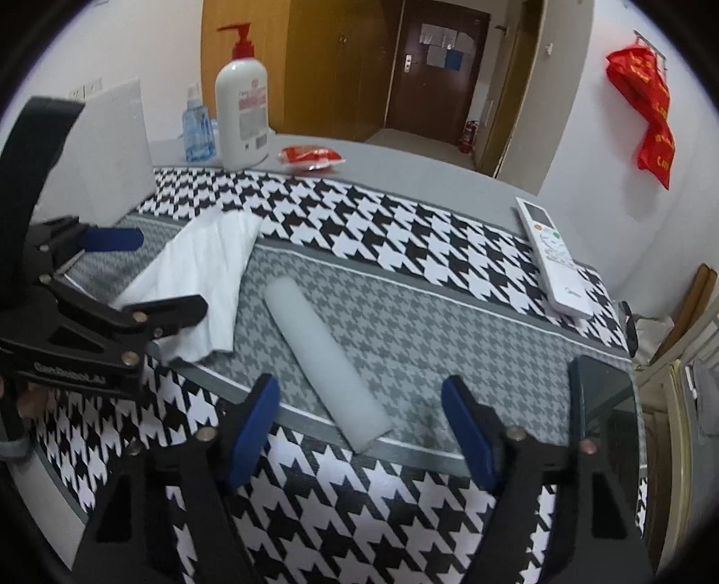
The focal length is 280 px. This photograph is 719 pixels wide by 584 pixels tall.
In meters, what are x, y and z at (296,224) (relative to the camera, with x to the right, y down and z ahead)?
(-0.054, -0.069, 0.222)

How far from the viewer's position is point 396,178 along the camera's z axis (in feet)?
0.990

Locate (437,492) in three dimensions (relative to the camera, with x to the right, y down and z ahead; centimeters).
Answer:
(3.6, 8.8, 10.4)

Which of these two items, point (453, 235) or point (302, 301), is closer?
point (302, 301)

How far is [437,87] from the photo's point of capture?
2.505 m

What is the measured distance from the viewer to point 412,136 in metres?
2.985

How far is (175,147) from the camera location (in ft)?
1.244

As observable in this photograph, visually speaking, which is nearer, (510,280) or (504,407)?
(504,407)

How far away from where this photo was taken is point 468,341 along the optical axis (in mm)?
163

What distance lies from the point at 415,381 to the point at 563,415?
0.347 feet

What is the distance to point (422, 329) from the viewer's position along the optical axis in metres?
0.165

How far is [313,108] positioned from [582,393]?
5.940 ft

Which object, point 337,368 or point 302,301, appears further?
point 302,301

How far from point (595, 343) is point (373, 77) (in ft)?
9.754

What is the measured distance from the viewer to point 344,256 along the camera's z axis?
0.201 m

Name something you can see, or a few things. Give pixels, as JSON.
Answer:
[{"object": "dark phone", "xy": [606, 404]}]

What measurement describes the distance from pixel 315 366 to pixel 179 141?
1.931ft

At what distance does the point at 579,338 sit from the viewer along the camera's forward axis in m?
0.173
